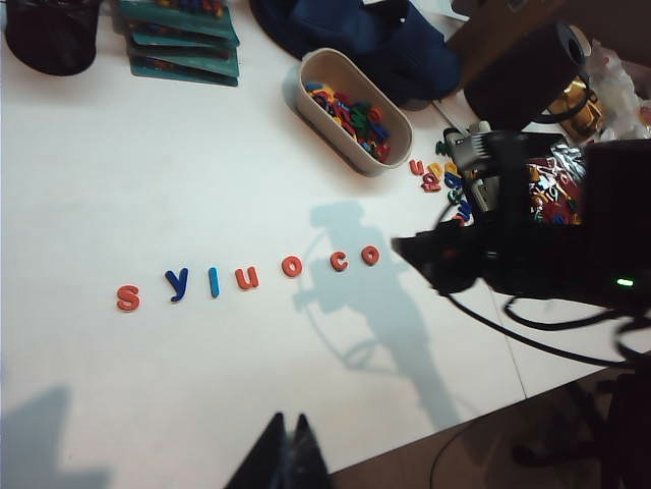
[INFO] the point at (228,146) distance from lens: 22.4 inches
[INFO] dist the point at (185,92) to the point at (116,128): 4.0 inches
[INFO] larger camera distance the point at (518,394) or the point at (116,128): The point at (518,394)
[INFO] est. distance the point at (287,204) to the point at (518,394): 16.7 inches
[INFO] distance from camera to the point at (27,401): 15.2 inches
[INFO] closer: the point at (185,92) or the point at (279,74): The point at (185,92)
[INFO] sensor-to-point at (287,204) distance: 22.9 inches
